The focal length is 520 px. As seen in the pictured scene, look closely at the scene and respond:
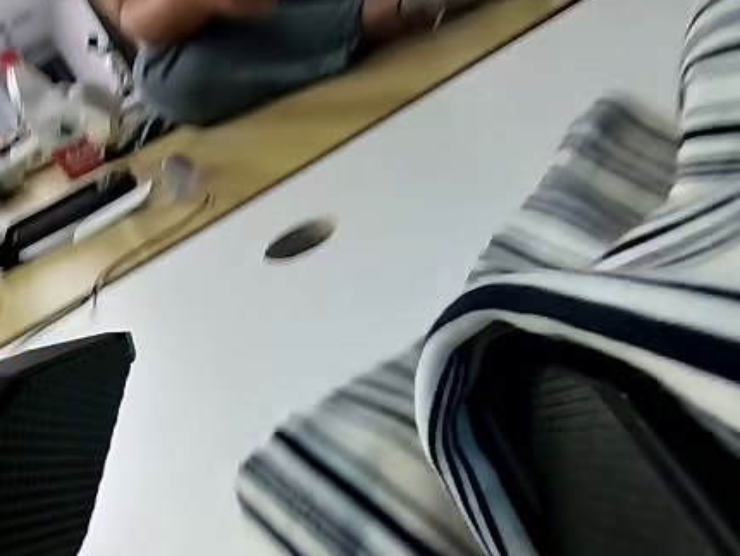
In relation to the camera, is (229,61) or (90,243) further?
(229,61)

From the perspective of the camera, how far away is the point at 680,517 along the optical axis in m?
0.052

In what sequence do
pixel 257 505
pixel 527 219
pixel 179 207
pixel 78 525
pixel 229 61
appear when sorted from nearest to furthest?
pixel 78 525
pixel 257 505
pixel 527 219
pixel 179 207
pixel 229 61

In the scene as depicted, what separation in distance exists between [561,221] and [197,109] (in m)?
0.747

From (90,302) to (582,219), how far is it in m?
0.340

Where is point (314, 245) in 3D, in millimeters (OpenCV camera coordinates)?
(-34, -19, 313)

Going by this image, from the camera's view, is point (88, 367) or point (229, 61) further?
point (229, 61)

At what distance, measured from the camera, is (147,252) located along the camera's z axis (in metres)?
0.433

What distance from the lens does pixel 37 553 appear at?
0.202 ft

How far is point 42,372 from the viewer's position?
0.217 ft

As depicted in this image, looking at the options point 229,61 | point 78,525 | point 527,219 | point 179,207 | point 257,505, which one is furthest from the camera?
point 229,61

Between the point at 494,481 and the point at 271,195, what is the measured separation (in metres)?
0.359

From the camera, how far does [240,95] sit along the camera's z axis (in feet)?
2.677

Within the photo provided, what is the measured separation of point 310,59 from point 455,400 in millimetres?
795

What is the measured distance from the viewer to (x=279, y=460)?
0.162m

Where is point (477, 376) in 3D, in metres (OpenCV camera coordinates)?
(0.019, 0.018, 0.094)

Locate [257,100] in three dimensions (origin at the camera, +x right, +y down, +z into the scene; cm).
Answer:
(-17.7, -27.5, 82.8)

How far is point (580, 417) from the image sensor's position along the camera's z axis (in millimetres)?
70

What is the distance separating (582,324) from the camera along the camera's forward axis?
7.7cm

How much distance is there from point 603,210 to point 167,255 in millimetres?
307

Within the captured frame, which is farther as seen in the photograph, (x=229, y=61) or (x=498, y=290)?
(x=229, y=61)

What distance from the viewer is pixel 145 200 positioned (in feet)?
1.933

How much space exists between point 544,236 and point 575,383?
14.4 centimetres
